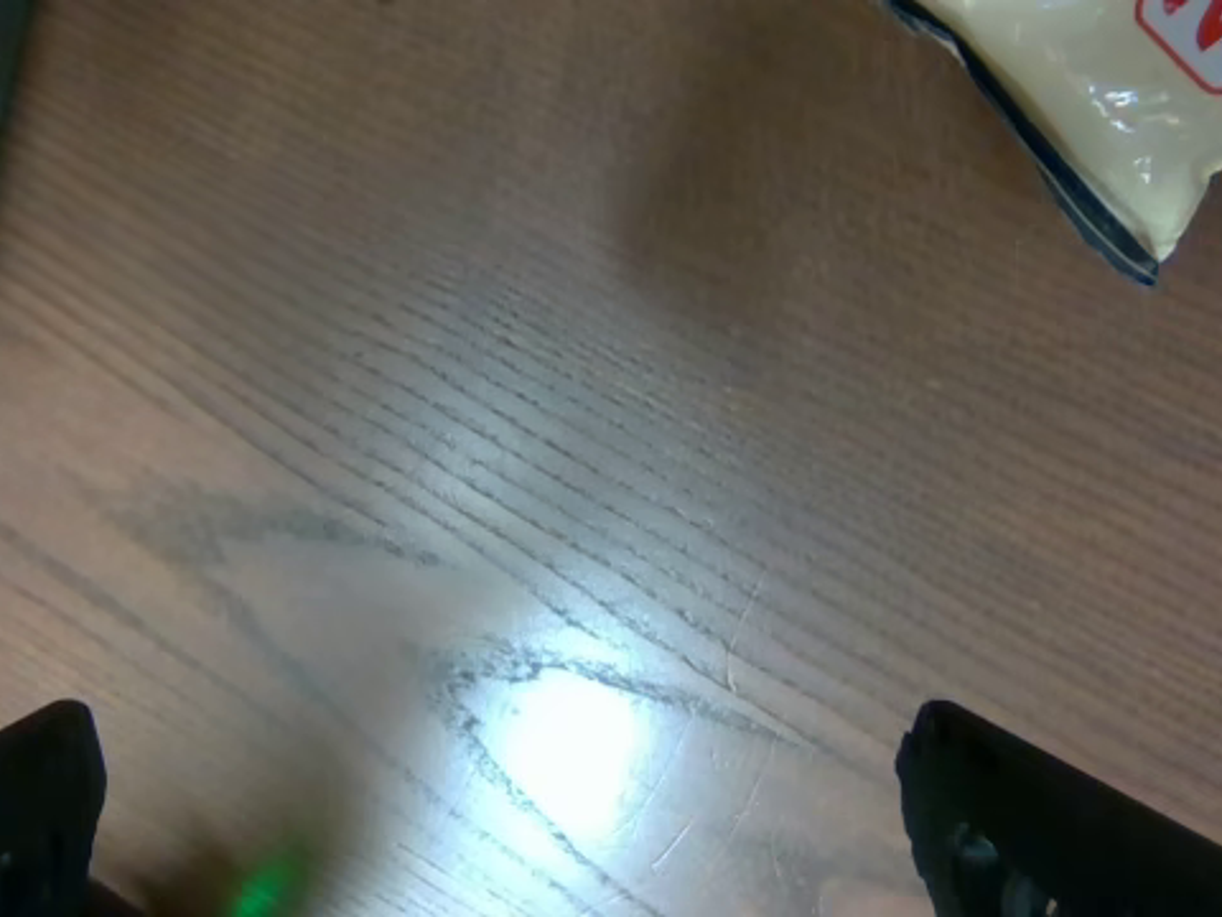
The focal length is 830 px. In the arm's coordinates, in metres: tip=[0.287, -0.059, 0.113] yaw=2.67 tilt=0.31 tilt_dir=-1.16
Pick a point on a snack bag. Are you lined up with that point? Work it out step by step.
Snack bag: at (1144, 87)
Spot straight below the gripper: (603, 471)
Error right in the image ≈ 0.087 m
Error up in the image ≈ 0.083 m
Image right, in the arm's axes = (cos(yaw), sin(yaw)) = (cos(2.67), sin(2.67)) = (-0.891, 0.454)
Image up, in the arm's axes = (-sin(yaw), cos(yaw)) = (-0.454, -0.891)
Move = error right × image right + error up × image up = 0.087 × (-0.891, 0.454) + 0.083 × (-0.454, -0.891) = (-0.115, -0.034) m
Goal = tip + move = (0.287, -0.059) + (-0.115, -0.034) = (0.172, -0.093) m
Distance to move = √((-0.115)² + (-0.034)²) = 0.120 m
Lined up (within 0.02 m)? 0.120 ≥ 0.02, so no
